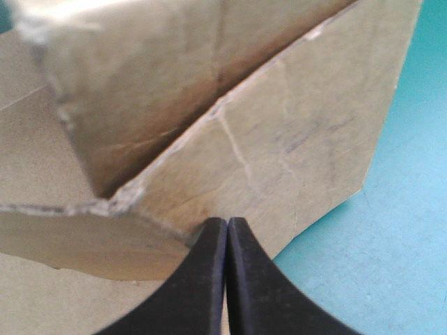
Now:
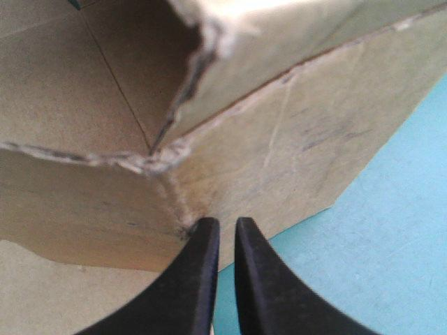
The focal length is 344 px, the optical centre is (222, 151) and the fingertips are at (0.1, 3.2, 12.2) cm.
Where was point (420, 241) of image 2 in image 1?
[432, 257]
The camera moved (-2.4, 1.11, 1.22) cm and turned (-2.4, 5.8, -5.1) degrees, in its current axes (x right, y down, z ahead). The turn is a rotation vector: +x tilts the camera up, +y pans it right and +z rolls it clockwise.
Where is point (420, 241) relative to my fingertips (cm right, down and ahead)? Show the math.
Match in image 1: (432, 257)
Lens distortion: small
Without the rotation = (432, 257) rotated by (2.4, -5.8, 5.1) degrees = (376, 252)
Shift in x = 376 − 420 = -44 px
Pixels from centre = 376 − 222 = 154 px
Depth = (focal length × move right − pixels from centre × move ahead) ÷ shift = (344 × (-2.4) − 154 × 1.22) ÷ (-44) = (-825.6 − 187.88) ÷ (-44) = -1013.48 ÷ (-44) = 23.0 cm
Right of the camera ≈ 13.0 cm
Down from the camera ≈ 6.0 cm
Offset = (right, down, depth) − fingertips = (13.0, 6.0, 23.0) − (0.1, 3.2, 12.2) = (12.9, 2.8, 10.8) cm
Would the fingertips close on that exact spot? no
